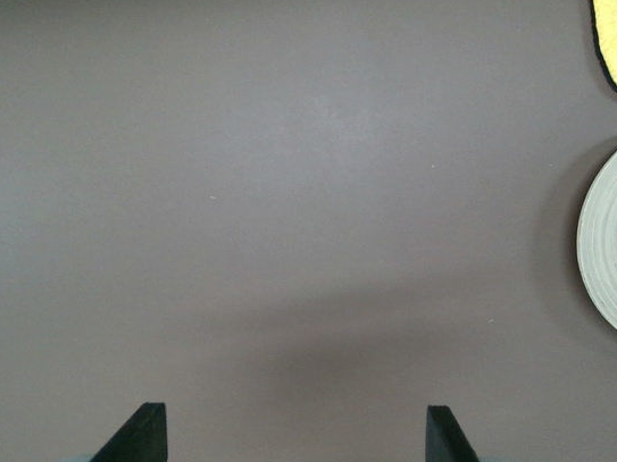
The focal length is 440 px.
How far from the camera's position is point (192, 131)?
565 mm

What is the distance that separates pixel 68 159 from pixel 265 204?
0.260 meters

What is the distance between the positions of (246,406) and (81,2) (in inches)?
21.86

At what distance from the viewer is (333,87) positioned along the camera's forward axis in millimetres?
549

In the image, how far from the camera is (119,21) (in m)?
0.561

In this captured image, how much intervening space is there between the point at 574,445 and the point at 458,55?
0.531m

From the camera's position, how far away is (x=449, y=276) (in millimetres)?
555

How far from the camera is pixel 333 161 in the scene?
1.821 feet

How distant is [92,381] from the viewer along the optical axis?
59.8 cm

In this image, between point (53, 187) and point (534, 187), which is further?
point (53, 187)

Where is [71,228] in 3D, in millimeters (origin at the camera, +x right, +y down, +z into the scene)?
(-309, -3, 585)

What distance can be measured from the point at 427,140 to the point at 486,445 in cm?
41.2

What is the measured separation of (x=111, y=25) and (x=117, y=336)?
39.7cm

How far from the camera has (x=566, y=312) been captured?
0.548 m

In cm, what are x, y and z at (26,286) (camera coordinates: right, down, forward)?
(-37.4, 7.4, 59.4)

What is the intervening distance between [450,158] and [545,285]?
0.205 metres

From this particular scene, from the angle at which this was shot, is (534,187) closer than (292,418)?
Yes

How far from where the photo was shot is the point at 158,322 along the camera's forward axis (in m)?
0.586

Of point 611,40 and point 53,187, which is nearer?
point 611,40

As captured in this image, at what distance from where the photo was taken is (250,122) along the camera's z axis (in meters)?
0.559

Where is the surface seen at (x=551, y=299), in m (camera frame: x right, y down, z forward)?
(0.313, 0.088, 0.548)
